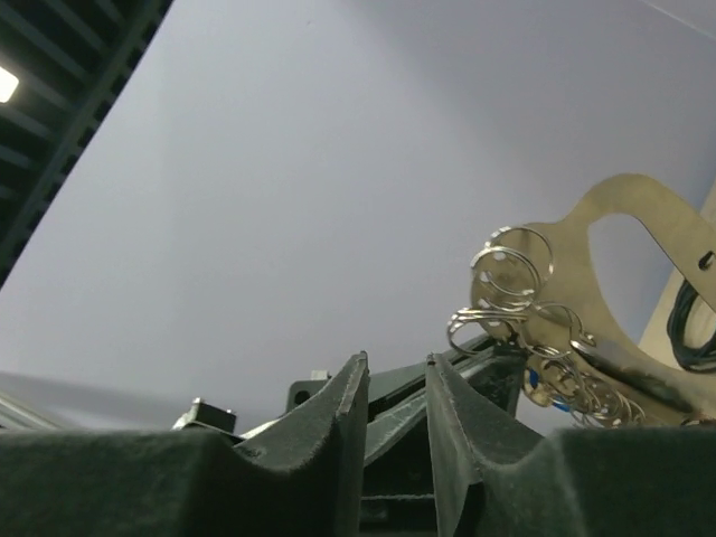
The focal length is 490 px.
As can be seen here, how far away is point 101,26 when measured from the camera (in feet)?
8.708

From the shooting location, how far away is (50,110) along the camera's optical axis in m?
2.649

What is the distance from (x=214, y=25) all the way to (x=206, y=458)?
900mm

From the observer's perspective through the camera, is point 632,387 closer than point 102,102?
Yes

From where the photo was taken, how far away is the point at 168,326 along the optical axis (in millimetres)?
774

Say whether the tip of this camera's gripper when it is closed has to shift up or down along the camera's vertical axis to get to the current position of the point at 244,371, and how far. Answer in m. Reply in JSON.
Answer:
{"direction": "down", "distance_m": 0.130}

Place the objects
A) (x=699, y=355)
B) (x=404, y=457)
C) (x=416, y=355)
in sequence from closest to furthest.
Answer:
(x=404, y=457) → (x=699, y=355) → (x=416, y=355)

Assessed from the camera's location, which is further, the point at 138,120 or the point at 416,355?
the point at 138,120

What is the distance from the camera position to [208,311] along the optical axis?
771mm

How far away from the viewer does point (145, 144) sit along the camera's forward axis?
0.801 meters

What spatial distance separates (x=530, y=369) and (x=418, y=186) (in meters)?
0.616

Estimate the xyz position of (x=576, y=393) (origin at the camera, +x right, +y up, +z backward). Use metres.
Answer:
(0.081, -0.046, -0.172)

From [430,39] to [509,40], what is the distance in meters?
0.129

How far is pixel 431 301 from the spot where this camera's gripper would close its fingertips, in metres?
0.608

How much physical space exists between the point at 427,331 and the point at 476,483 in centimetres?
68.8

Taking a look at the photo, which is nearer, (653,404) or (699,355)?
(653,404)

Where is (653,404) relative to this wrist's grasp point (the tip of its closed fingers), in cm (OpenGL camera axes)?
(9.8, -2.2, -2.2)

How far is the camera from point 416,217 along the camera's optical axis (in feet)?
2.490

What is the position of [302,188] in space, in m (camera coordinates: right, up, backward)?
(-0.085, 0.125, -0.776)

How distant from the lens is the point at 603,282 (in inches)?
28.67

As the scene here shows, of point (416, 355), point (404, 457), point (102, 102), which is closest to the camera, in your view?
point (404, 457)

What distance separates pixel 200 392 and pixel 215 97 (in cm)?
46.2

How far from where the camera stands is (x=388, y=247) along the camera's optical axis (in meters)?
0.758

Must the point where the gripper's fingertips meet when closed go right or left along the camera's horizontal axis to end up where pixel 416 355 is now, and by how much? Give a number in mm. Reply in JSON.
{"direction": "right", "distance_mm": 79}

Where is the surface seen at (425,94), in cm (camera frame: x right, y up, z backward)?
(10.9, 27.8, -77.4)

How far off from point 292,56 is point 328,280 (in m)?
0.366

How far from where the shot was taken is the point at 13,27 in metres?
2.386
